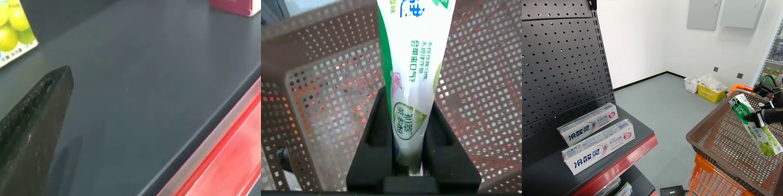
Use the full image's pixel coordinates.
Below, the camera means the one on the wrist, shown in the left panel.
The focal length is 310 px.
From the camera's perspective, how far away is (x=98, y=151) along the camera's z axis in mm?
171

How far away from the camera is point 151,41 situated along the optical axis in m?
0.23

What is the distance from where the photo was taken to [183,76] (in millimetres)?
200

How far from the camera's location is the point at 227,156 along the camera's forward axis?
0.554 feet

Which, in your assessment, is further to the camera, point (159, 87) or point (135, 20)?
point (135, 20)

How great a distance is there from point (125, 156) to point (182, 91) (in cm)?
5.4

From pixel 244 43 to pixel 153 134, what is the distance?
0.10 m

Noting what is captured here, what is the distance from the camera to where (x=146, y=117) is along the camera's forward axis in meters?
0.18

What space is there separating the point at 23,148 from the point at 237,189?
5.16 inches

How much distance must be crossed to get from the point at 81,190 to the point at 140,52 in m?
0.11

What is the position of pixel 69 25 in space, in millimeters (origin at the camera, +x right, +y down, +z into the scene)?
(-49, -60, 267)

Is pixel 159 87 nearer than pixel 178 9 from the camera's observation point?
Yes

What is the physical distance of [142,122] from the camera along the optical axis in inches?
7.06

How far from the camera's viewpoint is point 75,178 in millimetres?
163

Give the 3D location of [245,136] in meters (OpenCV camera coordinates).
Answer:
(0.067, 0.023, 0.177)

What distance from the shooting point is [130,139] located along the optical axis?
0.17m
